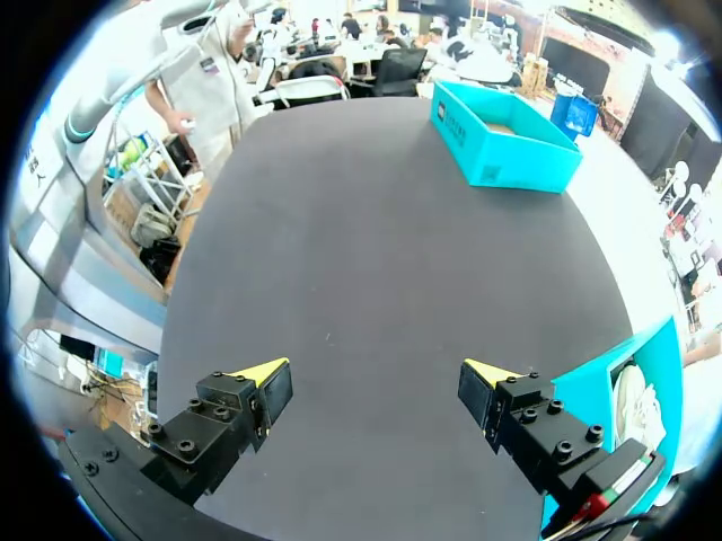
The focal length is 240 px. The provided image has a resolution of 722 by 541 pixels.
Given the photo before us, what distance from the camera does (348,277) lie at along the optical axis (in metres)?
0.360

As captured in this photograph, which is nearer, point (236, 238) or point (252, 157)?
point (236, 238)

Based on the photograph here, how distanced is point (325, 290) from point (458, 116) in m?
0.475

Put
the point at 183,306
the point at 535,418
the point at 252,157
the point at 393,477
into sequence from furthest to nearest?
the point at 252,157, the point at 183,306, the point at 393,477, the point at 535,418

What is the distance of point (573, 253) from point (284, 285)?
570 millimetres

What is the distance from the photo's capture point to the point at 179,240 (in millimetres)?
1409

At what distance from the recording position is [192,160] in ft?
6.507

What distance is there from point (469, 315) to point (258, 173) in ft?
1.866

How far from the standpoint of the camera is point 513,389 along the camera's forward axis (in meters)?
0.068

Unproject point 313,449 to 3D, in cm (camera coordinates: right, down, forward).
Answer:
(-8.2, 22.4, 24.2)

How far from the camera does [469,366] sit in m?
0.103

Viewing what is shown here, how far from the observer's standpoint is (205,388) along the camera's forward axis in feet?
0.208

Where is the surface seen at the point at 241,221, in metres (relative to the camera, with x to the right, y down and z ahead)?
(-0.279, -0.116, 0.427)

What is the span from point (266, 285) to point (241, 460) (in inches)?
11.15

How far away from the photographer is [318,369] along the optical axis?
0.296m

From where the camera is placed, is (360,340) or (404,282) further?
(404,282)

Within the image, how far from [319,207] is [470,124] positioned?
1.167ft

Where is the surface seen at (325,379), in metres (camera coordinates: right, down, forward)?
(-0.067, 0.135, 0.289)

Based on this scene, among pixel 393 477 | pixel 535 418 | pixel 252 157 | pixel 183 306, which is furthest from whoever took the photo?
pixel 252 157

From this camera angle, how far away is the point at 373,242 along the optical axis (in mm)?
390

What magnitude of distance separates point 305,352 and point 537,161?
22.65 inches

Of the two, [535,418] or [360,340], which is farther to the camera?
[360,340]

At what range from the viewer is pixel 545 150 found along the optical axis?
1.158 ft
